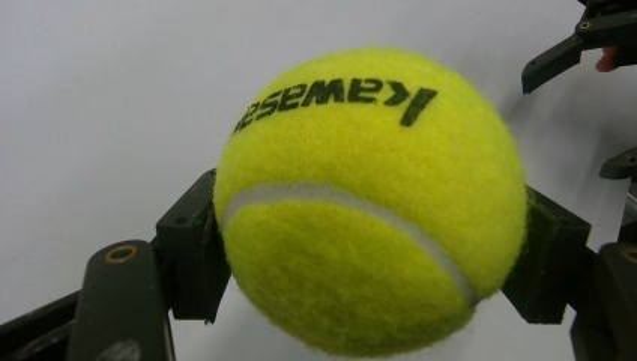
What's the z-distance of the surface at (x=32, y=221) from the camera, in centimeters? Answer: 16.7
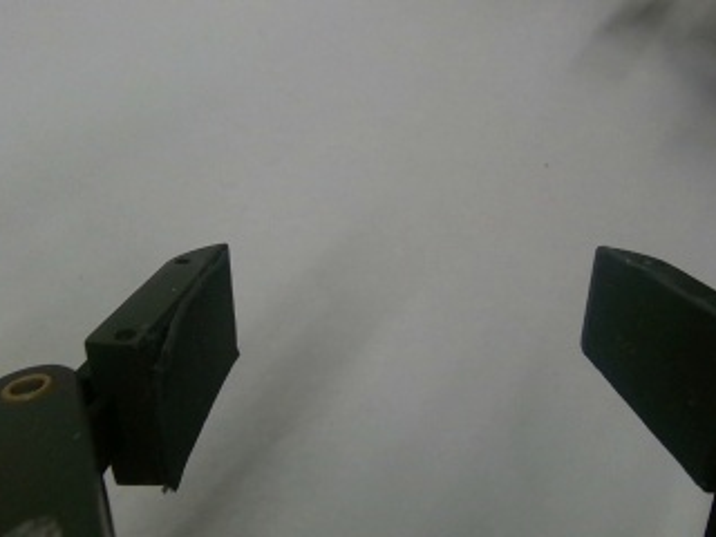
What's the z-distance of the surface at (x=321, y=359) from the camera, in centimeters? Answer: 15.5
